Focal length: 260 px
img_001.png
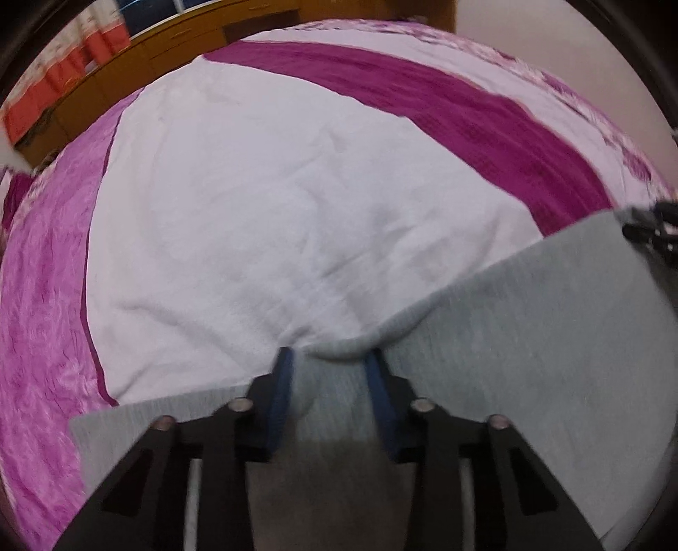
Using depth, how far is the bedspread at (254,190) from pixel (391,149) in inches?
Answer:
3.5
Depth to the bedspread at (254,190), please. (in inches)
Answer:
5.6
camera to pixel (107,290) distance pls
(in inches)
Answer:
5.0
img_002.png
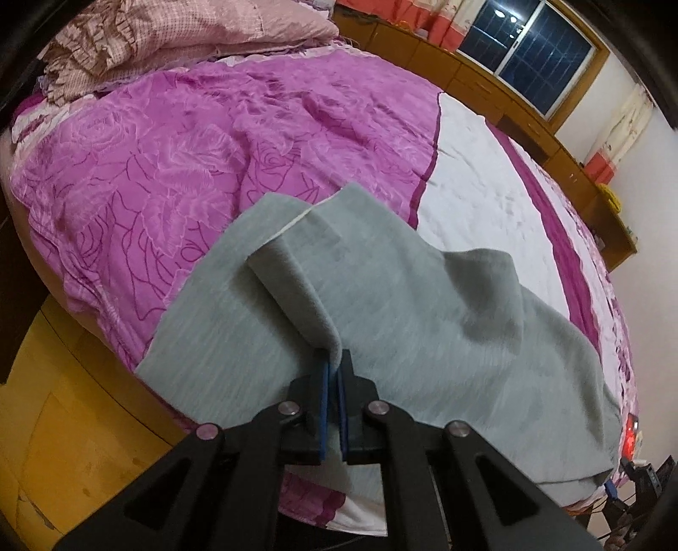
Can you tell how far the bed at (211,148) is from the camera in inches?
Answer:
6.9
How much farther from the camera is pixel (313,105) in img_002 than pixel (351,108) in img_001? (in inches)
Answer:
3.5
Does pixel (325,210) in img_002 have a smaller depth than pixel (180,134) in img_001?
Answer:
yes
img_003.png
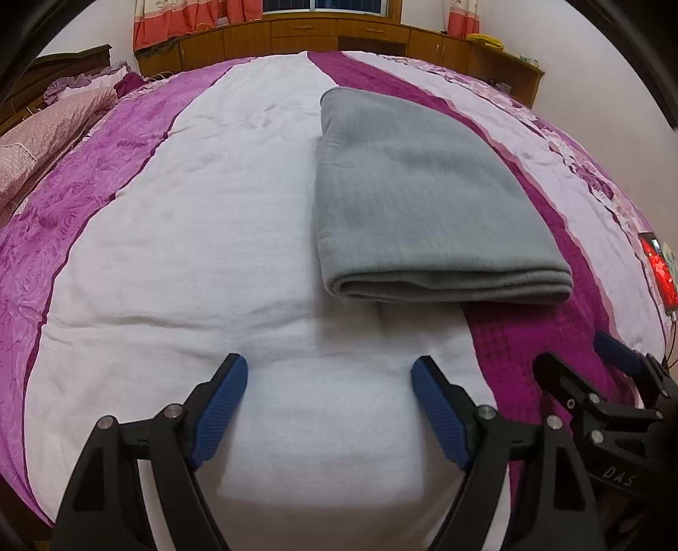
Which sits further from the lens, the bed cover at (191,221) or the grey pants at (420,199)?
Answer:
bed cover
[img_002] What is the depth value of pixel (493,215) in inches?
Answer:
11.8
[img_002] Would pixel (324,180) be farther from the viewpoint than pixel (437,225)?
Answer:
no
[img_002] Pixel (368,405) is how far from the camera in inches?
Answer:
3.0
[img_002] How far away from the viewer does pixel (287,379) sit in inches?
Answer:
4.2
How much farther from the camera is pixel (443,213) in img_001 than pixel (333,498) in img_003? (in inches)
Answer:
1.7
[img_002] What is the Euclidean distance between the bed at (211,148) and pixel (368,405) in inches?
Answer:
8.3
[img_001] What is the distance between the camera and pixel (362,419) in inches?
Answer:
3.4
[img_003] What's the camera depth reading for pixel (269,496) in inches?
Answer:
3.0
